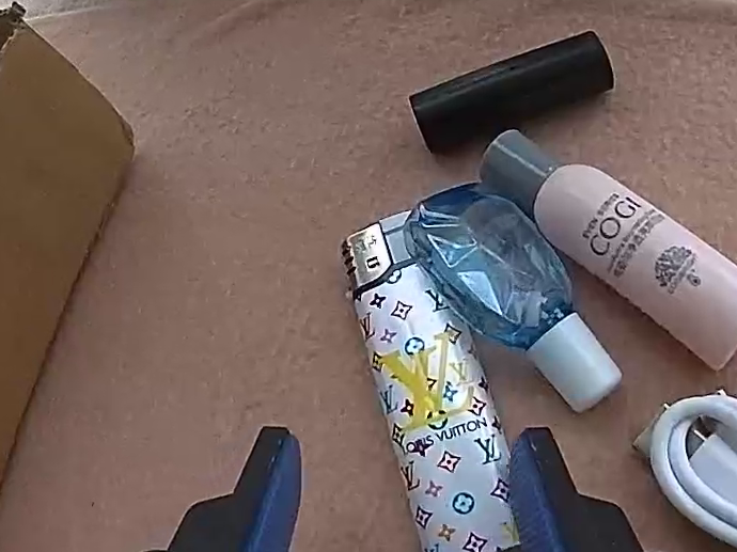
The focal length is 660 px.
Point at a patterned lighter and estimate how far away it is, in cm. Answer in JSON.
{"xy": [432, 389], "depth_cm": 13.5}
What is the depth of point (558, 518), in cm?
8.5
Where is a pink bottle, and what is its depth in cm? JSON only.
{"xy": [615, 234], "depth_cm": 13.0}
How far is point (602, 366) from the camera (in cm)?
12.8
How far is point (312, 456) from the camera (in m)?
0.149
